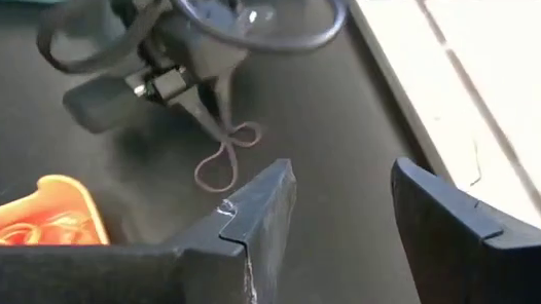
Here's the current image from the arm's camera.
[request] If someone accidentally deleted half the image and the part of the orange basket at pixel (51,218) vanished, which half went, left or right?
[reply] Left.
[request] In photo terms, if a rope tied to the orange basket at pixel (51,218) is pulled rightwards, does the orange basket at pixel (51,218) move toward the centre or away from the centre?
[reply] Toward the centre.
